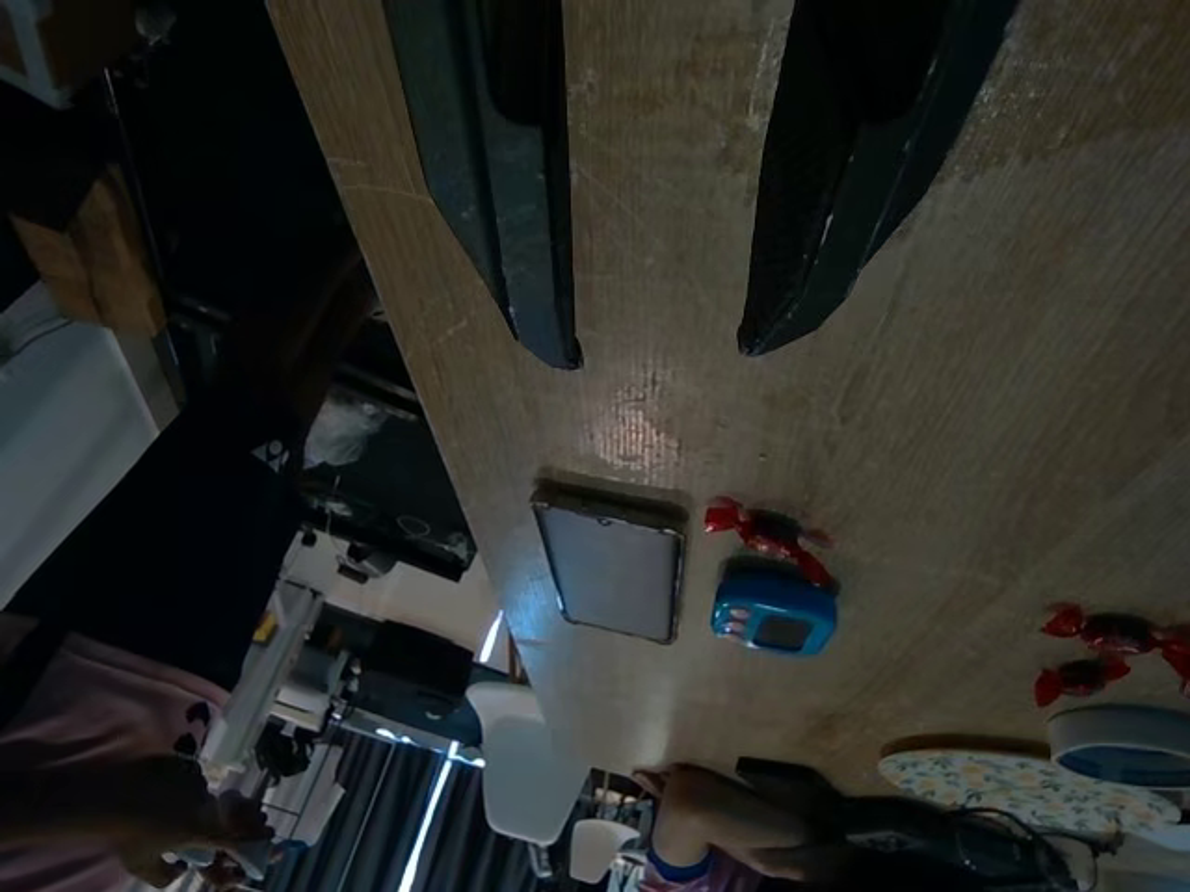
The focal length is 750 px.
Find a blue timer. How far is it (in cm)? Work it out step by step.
Position in the image: (766, 608)
Endpoints: (717, 597), (836, 620)
Size in the image = sqrt((836 - 717)^2 + (620 - 597)^2) = 121 px
True size: about 5.6 cm
Distance = focal length * true size / size in the image = 750 * 5.6 / 121 = 34.7 cm
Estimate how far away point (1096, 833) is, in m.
0.613
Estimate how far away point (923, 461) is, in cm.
26.1
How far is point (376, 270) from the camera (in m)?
0.245
